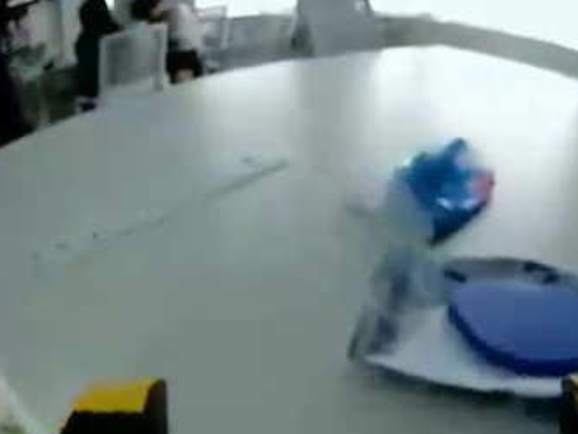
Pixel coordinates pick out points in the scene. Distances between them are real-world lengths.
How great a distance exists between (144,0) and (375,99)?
2301 millimetres

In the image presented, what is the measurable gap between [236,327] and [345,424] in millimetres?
90

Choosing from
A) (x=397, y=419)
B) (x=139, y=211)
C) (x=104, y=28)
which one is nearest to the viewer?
(x=397, y=419)

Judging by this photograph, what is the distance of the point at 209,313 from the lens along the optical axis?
230mm

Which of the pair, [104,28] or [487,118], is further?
[104,28]

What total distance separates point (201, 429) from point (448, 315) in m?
0.155

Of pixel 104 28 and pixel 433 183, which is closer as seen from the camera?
pixel 433 183

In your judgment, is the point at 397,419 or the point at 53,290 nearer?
the point at 397,419

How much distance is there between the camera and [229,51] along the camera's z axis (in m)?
2.479

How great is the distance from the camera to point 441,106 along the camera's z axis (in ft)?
2.090

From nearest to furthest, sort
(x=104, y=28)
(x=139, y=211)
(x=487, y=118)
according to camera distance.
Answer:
1. (x=139, y=211)
2. (x=487, y=118)
3. (x=104, y=28)

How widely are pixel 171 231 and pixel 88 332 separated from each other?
12.2 cm

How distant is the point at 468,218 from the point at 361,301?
139 millimetres

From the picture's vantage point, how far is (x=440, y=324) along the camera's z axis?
0.198 m

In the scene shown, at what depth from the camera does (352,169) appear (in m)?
0.400

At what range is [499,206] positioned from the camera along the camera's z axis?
0.320m

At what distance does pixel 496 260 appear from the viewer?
23.6cm

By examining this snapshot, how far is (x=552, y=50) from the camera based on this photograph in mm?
1505

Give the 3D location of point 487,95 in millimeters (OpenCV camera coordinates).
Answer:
(449, -289, 744)

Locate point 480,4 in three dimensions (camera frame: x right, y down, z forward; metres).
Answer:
(1.056, -1.276, 1.716)

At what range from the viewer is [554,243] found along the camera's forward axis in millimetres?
262

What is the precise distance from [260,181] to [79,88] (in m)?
2.085

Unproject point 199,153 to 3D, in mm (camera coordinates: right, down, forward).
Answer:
(-117, -80, 467)
